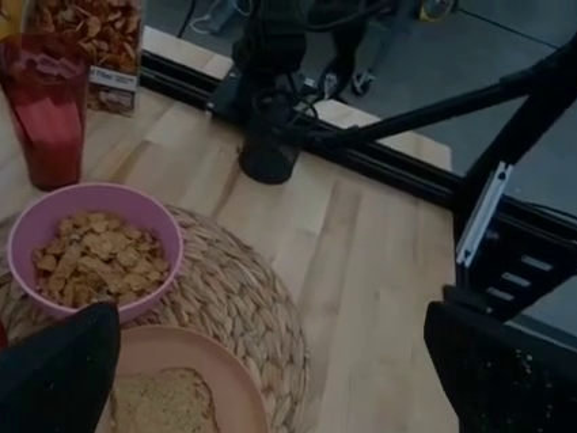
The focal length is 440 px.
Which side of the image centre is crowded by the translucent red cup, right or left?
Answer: Left
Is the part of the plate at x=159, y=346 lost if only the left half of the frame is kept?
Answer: No
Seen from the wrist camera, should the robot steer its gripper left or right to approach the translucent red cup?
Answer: Left
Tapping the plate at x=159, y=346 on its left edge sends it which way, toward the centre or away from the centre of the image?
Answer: Toward the centre
